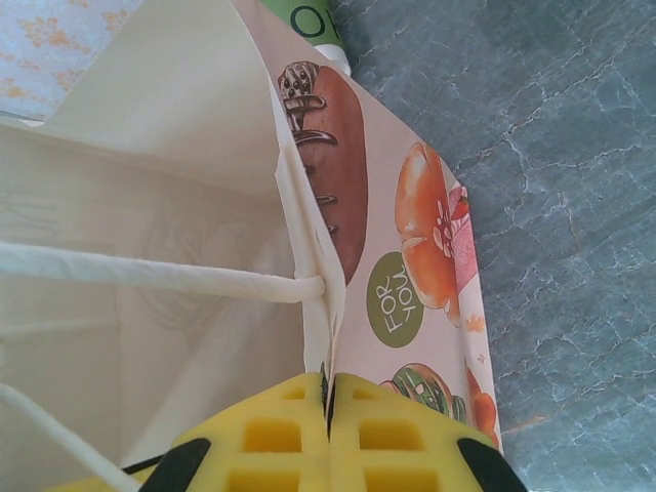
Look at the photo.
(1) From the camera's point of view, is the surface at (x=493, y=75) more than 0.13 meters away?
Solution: yes
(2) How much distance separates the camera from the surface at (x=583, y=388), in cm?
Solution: Around 24.8 centimeters.
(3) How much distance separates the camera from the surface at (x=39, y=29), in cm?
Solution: 49.0 centimeters or so.
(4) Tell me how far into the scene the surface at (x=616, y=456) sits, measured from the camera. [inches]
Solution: Roughly 9.4 inches.
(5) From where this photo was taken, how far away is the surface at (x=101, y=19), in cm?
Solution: Maybe 49.3 centimeters.
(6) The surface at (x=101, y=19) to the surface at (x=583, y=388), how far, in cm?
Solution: They're about 62.6 centimeters apart.
